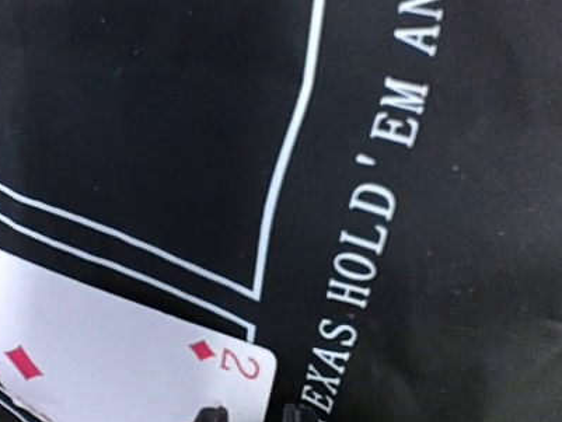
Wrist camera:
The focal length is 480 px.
How far do you reckon the point at (181, 317) is from the point at (316, 37)?
1. 14.0 cm
2. 21.6 cm
3. 5.9 cm
4. 9.1 cm
Answer: 3
What distance is there between the point at (453, 126) and the point at (51, 181)?
1. 3.9 cm
2. 8.5 cm
3. 1.8 cm
4. 18.4 cm
Answer: 2
Kindly provide the distance between the point at (182, 4) and the point at (154, 403).
1. 17.6 cm
2. 8.3 cm
Answer: 2
How far off is the point at (250, 344) from whoever took this picture?
1. 8.9 cm
2. 13.4 cm
3. 30.9 cm
4. 20.4 cm
Answer: 1
Give the depth of the point at (181, 317) relative to the camera.
1. 9.3 cm
2. 18.6 cm
Answer: 1
What's the camera depth reading for the point at (453, 126)?
1. 3.3 cm
2. 14.8 cm
3. 1.6 cm
4. 7.0 cm
Answer: 4
Depth estimate for the point at (51, 181), please.
1. 10.0 cm
2. 20.1 cm
3. 40.4 cm
4. 5.0 cm
Answer: 1
